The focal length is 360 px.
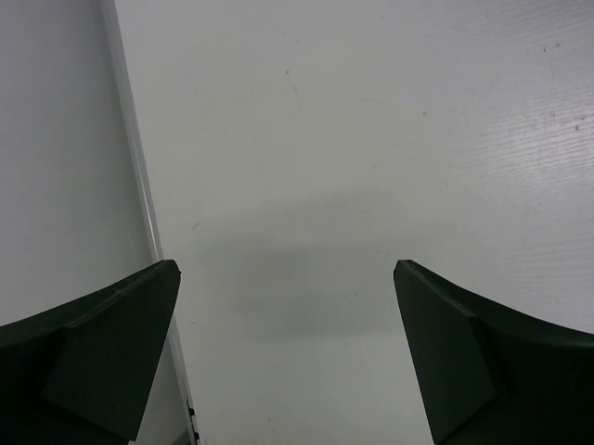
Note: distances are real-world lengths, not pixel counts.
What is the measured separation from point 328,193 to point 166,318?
20.3 centimetres

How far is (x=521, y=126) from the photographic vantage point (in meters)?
0.26

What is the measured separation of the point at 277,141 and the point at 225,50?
0.332ft

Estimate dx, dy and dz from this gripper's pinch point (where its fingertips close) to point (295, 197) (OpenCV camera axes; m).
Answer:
(0.002, -0.043, 0.177)

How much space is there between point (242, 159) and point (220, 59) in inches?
3.81

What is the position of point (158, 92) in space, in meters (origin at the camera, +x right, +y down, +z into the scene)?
(-0.145, -0.139, 0.370)

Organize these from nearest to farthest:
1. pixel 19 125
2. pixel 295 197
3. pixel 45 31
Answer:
pixel 295 197 → pixel 19 125 → pixel 45 31

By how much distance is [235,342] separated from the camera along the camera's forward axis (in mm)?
367

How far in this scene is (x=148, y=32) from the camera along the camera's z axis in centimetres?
36.7

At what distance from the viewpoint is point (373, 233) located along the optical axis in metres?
0.30

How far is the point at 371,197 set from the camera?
0.987 feet

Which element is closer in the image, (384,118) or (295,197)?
(384,118)

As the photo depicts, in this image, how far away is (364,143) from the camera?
0.30 metres

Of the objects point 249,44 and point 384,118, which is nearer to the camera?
point 384,118

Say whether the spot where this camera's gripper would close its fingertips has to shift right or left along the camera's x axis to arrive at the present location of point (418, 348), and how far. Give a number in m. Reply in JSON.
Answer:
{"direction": "right", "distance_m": 0.046}

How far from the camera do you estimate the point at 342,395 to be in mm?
330

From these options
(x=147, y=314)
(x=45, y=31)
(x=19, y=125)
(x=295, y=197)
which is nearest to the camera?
(x=147, y=314)

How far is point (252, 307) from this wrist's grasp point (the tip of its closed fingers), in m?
0.22

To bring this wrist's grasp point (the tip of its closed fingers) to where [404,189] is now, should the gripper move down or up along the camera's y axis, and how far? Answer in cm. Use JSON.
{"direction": "up", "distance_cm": 4.7}

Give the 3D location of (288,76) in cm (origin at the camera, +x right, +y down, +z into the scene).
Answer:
(-1.0, -13.2, 31.7)

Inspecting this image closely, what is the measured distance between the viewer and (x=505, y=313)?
87mm

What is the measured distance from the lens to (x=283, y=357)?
348 millimetres

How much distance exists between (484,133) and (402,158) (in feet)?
0.20

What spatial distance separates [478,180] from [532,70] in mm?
82

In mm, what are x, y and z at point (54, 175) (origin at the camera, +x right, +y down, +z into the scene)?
(-272, -57, 398)

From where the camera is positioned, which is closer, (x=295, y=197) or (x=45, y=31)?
(x=295, y=197)
